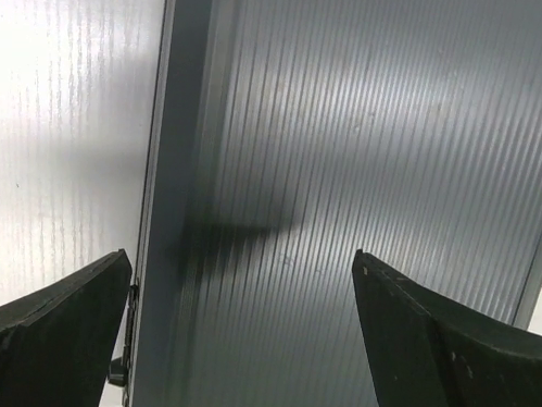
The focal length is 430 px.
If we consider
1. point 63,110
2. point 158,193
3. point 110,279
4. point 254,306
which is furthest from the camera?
point 63,110

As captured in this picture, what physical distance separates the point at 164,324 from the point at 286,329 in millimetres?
52

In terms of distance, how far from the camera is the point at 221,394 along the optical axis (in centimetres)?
17.9

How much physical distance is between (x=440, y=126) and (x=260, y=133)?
78mm

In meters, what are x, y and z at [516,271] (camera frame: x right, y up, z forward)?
(0.122, -0.034, 0.213)

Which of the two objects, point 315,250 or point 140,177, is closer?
point 315,250

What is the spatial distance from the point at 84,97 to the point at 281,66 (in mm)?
121

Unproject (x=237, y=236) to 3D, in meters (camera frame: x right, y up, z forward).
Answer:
(-0.013, -0.013, 0.165)

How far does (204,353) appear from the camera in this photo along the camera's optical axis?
17.2cm

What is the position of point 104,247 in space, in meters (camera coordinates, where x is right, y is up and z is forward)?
(-0.096, -0.025, 0.242)

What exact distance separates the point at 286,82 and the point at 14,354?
0.12 meters

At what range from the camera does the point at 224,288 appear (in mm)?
169

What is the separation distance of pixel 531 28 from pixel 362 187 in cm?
9.8

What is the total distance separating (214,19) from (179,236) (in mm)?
78

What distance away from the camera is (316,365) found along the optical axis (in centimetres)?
19.1

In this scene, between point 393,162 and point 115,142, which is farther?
point 115,142

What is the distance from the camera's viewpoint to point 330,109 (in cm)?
16.5

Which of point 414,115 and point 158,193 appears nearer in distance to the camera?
point 158,193

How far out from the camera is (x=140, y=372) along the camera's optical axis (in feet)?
0.54

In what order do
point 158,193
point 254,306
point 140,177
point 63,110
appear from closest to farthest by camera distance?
point 158,193
point 254,306
point 63,110
point 140,177

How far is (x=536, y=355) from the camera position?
61mm

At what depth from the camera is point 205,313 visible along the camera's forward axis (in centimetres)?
16.9

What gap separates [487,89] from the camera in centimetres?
18.2
